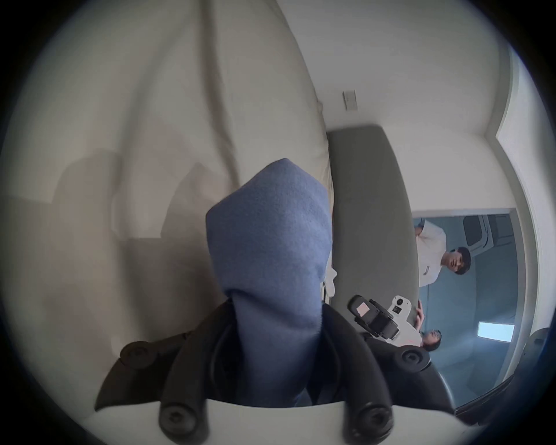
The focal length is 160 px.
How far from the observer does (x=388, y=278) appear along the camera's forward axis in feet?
2.308

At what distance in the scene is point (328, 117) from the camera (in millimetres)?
1197

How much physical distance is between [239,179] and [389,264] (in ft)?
2.875

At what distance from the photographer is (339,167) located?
109.7 centimetres

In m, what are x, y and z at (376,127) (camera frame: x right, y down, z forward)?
(0.848, -0.819, 1.096)

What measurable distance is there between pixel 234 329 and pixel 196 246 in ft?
0.267

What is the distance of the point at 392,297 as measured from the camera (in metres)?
0.655

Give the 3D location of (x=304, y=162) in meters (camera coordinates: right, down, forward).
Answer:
(0.078, -0.182, 0.466)

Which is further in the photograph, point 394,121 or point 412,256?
point 394,121

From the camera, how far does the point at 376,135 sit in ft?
3.499

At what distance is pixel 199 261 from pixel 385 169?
3.922 feet

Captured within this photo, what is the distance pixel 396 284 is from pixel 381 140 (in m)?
1.058

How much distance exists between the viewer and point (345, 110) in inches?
42.83

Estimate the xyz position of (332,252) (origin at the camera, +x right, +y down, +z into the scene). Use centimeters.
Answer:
(30.8, 16.8, 89.6)

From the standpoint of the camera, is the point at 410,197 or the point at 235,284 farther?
the point at 410,197

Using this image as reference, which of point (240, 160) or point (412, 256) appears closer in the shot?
point (240, 160)

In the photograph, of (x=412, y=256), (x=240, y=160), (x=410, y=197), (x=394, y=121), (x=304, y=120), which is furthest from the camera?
(x=394, y=121)

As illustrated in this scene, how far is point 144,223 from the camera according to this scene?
0.086m

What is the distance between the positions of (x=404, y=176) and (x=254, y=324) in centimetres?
131.3

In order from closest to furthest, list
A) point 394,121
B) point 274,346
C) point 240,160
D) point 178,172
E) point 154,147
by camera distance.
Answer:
point 274,346 < point 154,147 < point 178,172 < point 240,160 < point 394,121

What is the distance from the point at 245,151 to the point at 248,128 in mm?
40

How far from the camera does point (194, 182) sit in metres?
0.127

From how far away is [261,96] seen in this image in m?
0.234
